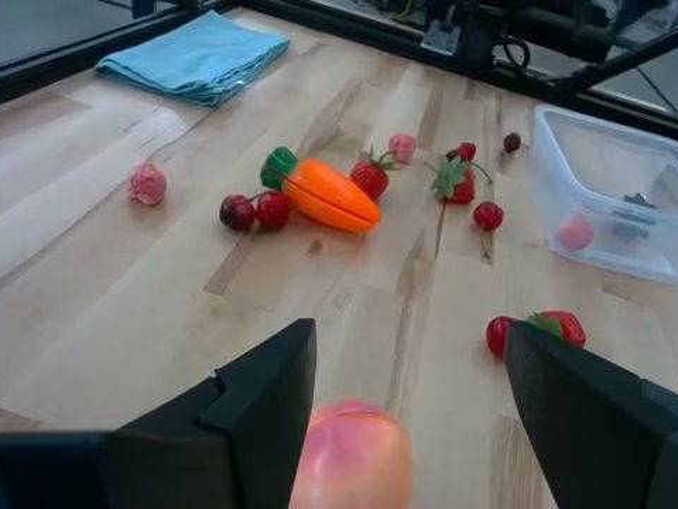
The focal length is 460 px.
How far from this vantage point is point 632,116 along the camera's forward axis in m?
0.687

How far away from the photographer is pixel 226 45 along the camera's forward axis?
572 mm

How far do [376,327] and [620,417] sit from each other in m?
0.231

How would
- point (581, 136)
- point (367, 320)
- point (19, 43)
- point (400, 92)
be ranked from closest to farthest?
point (367, 320)
point (581, 136)
point (400, 92)
point (19, 43)

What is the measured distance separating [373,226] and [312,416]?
7.43 inches

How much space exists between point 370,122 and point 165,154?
0.227 m

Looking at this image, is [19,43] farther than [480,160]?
Yes

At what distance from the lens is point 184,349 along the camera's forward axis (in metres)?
0.256

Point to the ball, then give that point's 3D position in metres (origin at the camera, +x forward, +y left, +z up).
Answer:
[349,453], at (0.186, -0.005, -0.081)

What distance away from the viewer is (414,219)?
386mm

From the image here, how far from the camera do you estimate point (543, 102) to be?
687 millimetres

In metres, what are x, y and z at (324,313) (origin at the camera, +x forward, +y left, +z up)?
(0.293, 0.009, -0.037)

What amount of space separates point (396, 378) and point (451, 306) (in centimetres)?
7.8

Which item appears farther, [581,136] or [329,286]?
[581,136]

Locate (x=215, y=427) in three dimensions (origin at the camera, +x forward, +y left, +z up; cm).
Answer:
(6.0, 1.6, -2.3)

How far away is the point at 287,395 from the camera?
8.1cm

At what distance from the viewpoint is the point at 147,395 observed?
0.233 m

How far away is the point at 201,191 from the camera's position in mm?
364
